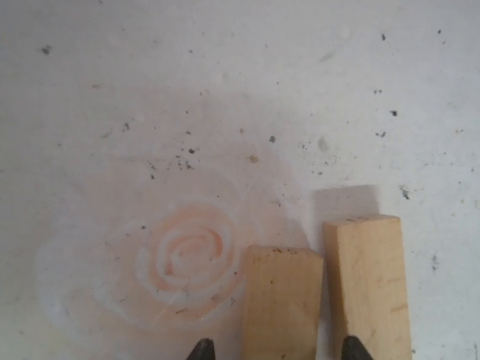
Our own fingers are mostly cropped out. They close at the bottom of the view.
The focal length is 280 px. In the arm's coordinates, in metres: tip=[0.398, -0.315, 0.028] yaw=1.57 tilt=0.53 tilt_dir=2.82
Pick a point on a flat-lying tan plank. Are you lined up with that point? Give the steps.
Flat-lying tan plank: at (282, 272)
Where the gripper would land: (277, 358)
Error right in the picture ≈ 0.001 m
Error up in the picture ≈ 0.026 m
Picture right, in the arm's axes = (cos(yaw), sin(yaw)) = (cos(1.57), sin(1.57)) = (0.001, 1.000)
Picture up, in the arm's axes = (-sin(yaw), cos(yaw)) = (-1.000, 0.001)
Move = error right × picture right + error up × picture up = 0.001 × (0.001, 1.000) + 0.026 × (-1.000, 0.001) = (-0.026, 0.001) m
Goal = tip + move = (0.398, -0.315) + (-0.026, 0.001) = (0.372, -0.314) m
Length of the move = √((-0.026)² + 0.001²) = 0.026 m
Lined up (within 0.02 m)? 0.026 ≥ 0.02, so no
